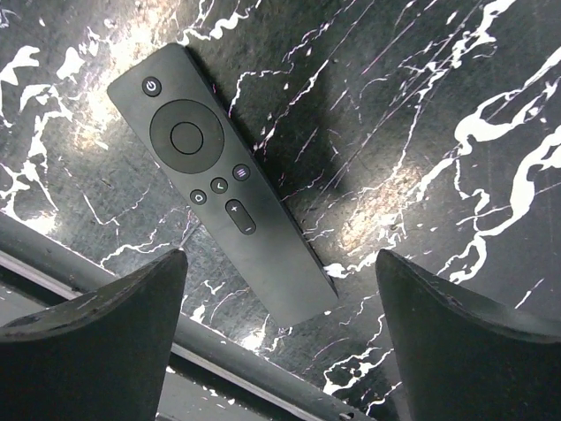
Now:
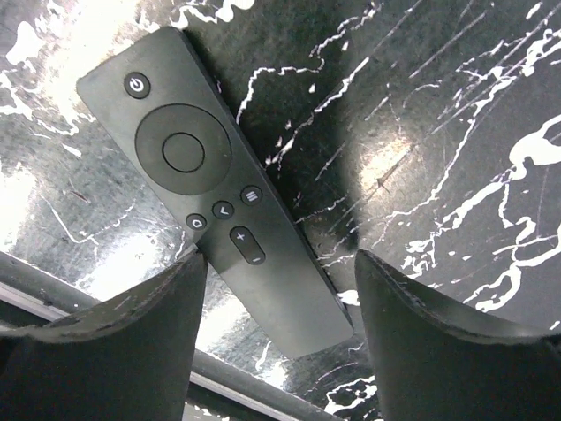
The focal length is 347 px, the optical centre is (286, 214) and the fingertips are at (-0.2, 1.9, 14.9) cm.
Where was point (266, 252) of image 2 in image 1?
[257, 223]
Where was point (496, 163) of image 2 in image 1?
[445, 141]
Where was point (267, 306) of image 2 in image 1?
[260, 274]
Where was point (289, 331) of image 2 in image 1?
[281, 299]
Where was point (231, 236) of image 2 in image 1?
[227, 208]
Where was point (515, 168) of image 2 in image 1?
[461, 145]
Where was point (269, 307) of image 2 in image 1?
[263, 275]
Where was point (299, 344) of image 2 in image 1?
[291, 313]
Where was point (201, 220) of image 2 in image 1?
[202, 195]
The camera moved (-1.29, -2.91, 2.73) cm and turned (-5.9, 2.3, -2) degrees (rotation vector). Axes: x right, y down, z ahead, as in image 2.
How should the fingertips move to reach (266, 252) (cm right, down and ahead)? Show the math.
In image 1: (257, 223)
Lens distortion: small
With the camera's turn undone = (257, 223) rotated by (5.9, -2.3, 2) degrees = (243, 186)
Parallax in y = 186 - 252 = -66 px
Pixels from centre = 186 - 214 = -28 px
Depth = (focal length · move down - pixels from centre · move ahead) / parallax = (347 · (-2.91) - (-28) · 2.73) / (-66) = (-1009.77 - (-76.44)) / (-66) = -933.33 / (-66) = 14.1 cm
Right of the camera = (x - centre x) · depth / focal length = (266 - 286) · 14.1 / 347 = -0.8 cm
Down from the camera = (y - centre y) · depth / focal length = (252 - 214) · 14.1 / 347 = 1.5 cm
From the fingertips = (right, down, depth) - fingertips = (-0.8, 1.5, 14.1) - (-0.2, 1.9, 14.9) = (-0.6, -0.4, -0.8) cm
Between the fingers? yes
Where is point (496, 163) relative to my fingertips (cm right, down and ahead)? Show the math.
In image 1: (445, 141)
Lens distortion: small
With the camera's turn undone = (445, 141) rotated by (5.9, -2.3, 2) degrees = (435, 110)
Parallax in x = 435 - 496 = -61 px
Pixels from centre = 435 - 286 = 149 px
Depth = (focal length · move right - pixels from centre · move ahead) / parallax = (347 · (-1.29) - 149 · 2.73) / (-61) = (-447.63 - 406.77) / (-61) = -854.4 / (-61) = 14.0 cm
Right of the camera = (x - centre x) · depth / focal length = (496 - 286) · 14.0 / 347 = 8.5 cm
Down from the camera = (y - centre y) · depth / focal length = (163 - 214) · 14.0 / 347 = -2.1 cm
From the fingertips = (right, down, depth) - fingertips = (8.5, -2.1, 14.0) - (-0.2, 1.9, 14.9) = (8.7, -4.0, -0.9) cm
Between the fingers? no
